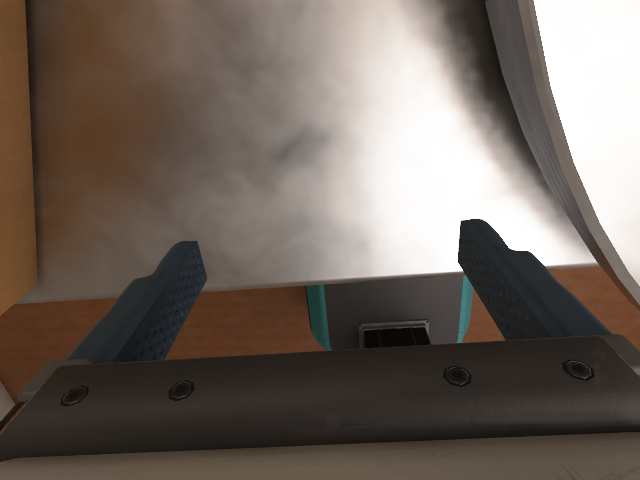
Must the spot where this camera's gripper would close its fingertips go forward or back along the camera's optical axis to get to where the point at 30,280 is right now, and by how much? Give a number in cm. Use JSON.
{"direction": "forward", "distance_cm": 14.4}

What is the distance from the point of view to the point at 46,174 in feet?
0.91

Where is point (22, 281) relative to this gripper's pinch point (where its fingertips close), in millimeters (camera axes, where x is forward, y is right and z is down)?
(134, -237, 28)

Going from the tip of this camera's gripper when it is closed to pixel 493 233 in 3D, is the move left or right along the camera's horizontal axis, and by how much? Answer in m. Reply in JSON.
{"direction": "right", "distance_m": 0.061}

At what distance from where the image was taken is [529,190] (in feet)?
0.90

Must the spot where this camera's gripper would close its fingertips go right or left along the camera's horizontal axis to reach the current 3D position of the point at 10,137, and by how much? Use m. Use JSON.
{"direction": "left", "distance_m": 0.199}

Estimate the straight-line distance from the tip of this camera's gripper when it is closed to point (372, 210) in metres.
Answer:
0.13

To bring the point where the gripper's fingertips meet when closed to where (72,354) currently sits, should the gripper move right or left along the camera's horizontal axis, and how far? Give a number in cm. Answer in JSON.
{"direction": "left", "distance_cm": 7.0}

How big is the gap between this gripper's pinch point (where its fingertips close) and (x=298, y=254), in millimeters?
140

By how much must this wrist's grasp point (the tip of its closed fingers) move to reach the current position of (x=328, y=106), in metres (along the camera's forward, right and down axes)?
(0.088, 0.002, -0.093)

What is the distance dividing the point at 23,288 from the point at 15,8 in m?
0.20

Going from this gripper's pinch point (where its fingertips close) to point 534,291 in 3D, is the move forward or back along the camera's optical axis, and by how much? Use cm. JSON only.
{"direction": "back", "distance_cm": 5.7}

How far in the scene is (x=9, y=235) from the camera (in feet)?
0.88

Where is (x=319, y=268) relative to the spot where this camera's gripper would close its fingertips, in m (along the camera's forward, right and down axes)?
(0.144, -0.004, 0.019)

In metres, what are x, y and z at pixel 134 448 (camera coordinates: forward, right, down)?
(0.062, -0.030, 0.034)

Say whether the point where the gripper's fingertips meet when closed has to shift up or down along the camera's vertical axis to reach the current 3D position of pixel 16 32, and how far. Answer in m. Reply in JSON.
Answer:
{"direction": "up", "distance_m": 0.124}

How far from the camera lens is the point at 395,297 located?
0.95 m

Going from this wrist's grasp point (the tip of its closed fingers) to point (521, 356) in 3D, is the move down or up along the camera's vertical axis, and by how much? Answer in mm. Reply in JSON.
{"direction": "down", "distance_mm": 17}
